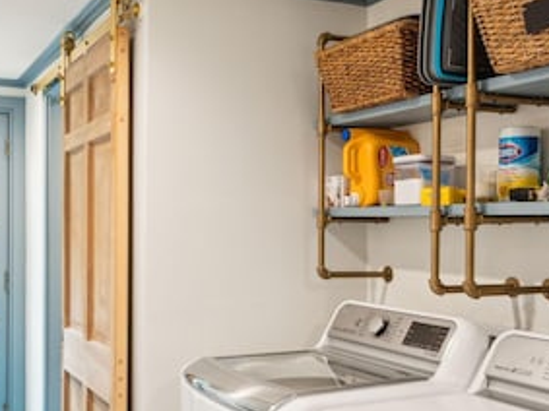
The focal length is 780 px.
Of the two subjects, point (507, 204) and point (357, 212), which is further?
point (357, 212)

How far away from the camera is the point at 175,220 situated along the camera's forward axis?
8.35 ft

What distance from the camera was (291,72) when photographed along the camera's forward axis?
2766mm

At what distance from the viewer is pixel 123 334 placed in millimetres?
2583

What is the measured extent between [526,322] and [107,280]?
141cm

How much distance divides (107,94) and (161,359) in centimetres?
96

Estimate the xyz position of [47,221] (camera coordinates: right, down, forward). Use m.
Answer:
(-1.21, 0.09, 4.08)

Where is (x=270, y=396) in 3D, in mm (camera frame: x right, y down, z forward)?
(-12, 475, 1927)

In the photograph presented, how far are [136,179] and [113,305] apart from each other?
0.43 meters

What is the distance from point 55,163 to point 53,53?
2.02 feet

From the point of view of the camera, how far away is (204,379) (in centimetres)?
219

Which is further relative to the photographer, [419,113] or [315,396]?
[419,113]

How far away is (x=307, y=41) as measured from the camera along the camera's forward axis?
2797 mm

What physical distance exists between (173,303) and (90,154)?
757mm

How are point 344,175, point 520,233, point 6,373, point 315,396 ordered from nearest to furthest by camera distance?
point 315,396, point 520,233, point 344,175, point 6,373

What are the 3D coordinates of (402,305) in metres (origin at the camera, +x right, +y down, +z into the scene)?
(0.44, 0.35, 2.71)

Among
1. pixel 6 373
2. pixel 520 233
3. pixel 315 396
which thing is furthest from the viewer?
pixel 6 373

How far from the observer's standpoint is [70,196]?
10.6ft

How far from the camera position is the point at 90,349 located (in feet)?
9.52

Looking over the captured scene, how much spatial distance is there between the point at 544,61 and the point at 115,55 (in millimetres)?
1367

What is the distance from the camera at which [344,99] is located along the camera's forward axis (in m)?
2.60

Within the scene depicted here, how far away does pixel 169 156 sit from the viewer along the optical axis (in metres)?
2.54

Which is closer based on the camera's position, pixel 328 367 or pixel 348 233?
pixel 328 367
